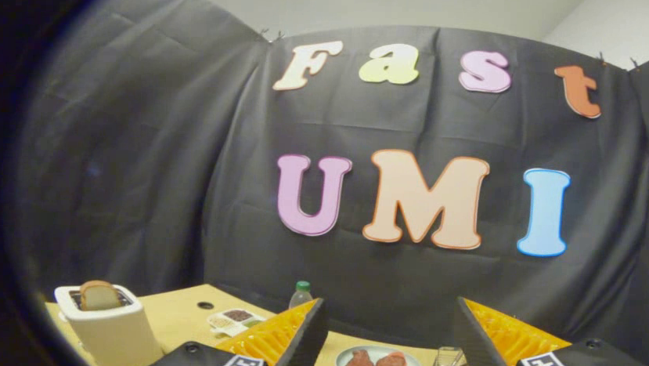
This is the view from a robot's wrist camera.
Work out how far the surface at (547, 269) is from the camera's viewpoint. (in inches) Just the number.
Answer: 19.6
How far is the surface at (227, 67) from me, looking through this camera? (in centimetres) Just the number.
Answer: 106.4
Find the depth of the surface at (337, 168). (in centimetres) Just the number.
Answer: 82.5
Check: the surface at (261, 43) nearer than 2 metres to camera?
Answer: Yes.
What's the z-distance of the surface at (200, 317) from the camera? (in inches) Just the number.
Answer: 22.5
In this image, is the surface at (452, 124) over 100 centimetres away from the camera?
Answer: No.
